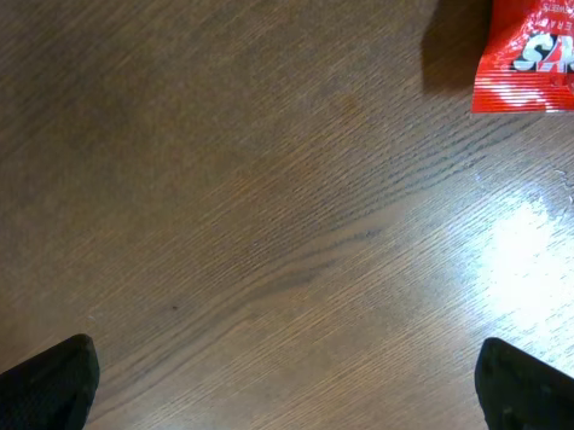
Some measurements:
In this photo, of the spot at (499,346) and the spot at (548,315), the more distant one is the spot at (548,315).
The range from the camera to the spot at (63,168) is 23.3cm.
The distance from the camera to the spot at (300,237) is 24.7cm.
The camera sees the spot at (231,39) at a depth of 21.8cm.
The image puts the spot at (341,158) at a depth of 23.6cm.
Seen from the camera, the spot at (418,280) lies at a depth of 25.7cm.
